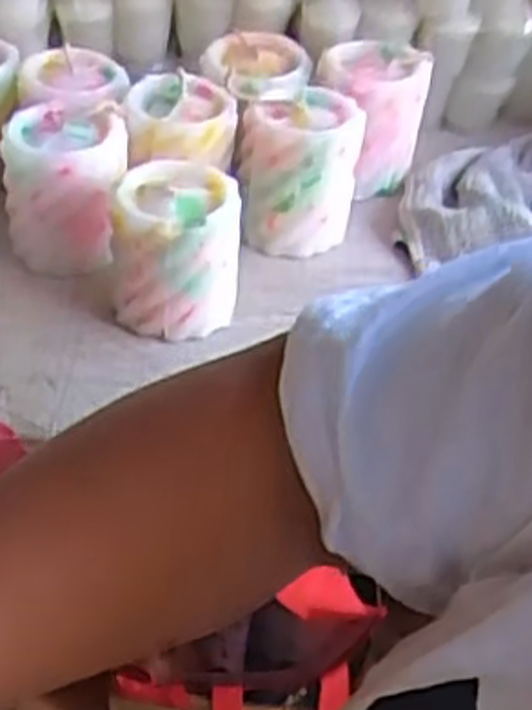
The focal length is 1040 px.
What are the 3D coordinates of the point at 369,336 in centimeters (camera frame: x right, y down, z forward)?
(3.0, -0.4, 32.8)

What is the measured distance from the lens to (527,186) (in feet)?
2.302

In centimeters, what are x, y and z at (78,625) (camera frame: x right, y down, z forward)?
(-6.0, 8.8, 32.6)

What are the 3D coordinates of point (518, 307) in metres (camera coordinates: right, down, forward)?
(0.068, -0.011, 0.306)

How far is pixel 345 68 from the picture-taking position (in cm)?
68.7

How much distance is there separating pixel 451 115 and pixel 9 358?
1.276 ft

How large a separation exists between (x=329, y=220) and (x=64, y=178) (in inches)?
6.21

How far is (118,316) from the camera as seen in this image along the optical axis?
23.12 inches

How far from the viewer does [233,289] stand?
22.82 inches

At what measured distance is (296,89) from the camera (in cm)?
66.4

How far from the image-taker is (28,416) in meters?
0.528

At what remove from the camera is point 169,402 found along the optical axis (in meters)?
0.359

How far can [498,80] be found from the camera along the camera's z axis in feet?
2.539

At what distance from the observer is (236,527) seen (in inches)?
13.51

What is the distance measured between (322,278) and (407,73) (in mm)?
136
